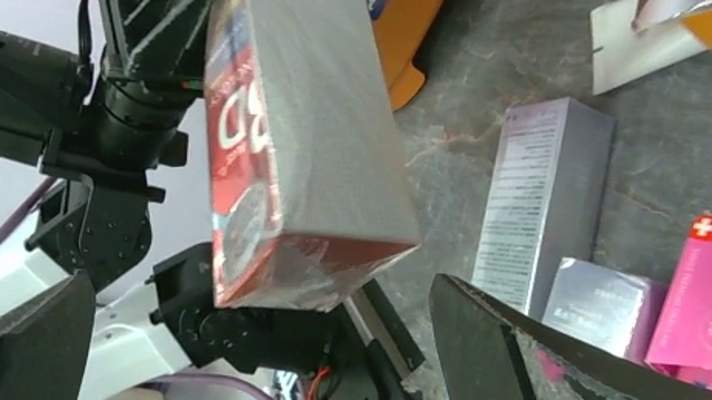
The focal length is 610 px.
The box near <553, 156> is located 21 centimeters from the end effector's fingertips.
